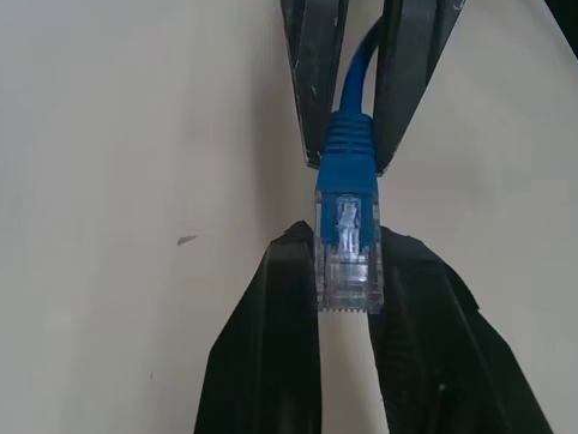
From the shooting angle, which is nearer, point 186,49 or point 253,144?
point 253,144

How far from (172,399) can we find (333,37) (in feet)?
0.347

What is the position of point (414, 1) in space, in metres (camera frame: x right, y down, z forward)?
(0.023, -0.040, 0.085)

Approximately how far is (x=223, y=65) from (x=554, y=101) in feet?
0.476

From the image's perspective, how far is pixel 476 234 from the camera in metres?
0.161

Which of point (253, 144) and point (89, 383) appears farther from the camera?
point (253, 144)

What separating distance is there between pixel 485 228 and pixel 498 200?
0.54 inches

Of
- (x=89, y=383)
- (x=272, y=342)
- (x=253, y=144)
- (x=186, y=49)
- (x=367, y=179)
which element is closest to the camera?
(x=272, y=342)

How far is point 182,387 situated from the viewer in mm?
136

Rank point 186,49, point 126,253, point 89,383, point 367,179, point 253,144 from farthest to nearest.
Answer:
point 186,49 > point 253,144 > point 126,253 > point 89,383 > point 367,179

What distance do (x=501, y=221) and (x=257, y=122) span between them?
10.0 centimetres

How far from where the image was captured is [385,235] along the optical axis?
0.284 ft

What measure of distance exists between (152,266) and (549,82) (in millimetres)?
183

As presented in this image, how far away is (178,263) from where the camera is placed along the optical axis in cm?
15.9

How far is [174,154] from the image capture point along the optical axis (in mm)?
186

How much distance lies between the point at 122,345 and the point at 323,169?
92 millimetres

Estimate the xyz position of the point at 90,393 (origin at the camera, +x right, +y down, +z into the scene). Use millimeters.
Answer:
(-56, 50, 137)

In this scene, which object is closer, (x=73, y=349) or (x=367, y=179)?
(x=367, y=179)

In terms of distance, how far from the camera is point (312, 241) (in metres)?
0.084

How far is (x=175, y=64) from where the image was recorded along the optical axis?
0.216 metres

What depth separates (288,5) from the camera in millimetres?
88

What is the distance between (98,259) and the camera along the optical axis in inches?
6.35

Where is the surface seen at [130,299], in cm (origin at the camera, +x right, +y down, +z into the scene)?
(-5.0, 2.6, 15.3)
